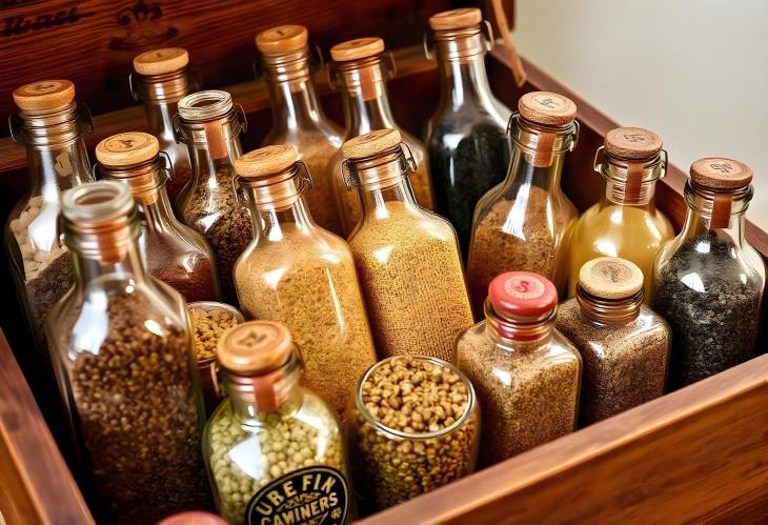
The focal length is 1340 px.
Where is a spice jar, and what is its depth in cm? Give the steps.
Position in the image: (302, 275)
Edges: (256, 150), (342, 416)
Apparent size = sqrt((342 - 256)^2 + (416 - 150)^2) = 280 px
Real size: about 13.2 cm
Depth = focal length * real size / apparent size = 1340 * 13.2 / 280 = 63.2 cm
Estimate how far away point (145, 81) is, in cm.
71.6
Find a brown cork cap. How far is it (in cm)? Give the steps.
Position in the image: (255, 347)
Edges: (217, 352), (292, 340)
Apparent size = sqrt((292 - 217)^2 + (352 - 340)^2) = 76 px
Real size: about 3.2 cm
Depth = focal length * real size / apparent size = 1340 * 3.2 / 76 = 56.4 cm
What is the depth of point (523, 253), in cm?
69.8
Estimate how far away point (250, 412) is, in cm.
57.7
